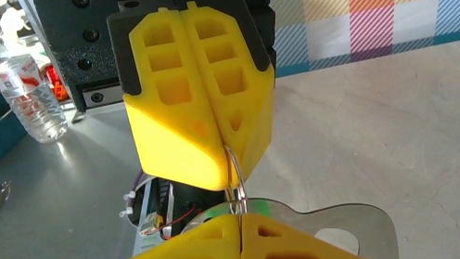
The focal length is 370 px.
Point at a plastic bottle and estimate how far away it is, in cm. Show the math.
Location: (11, 67)
Opposite edges: (1, 92), (37, 68)
Size in the image = √((37 − 1)² + (92 − 68)²) = 43 px
Real size ≈ 7.0 cm
Distance from the camera = focal length × real size / size in the image = 370 × 7.0 / 43 = 60.2 cm
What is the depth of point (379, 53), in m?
0.760
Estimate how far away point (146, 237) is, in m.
0.455
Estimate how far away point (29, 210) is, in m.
0.533
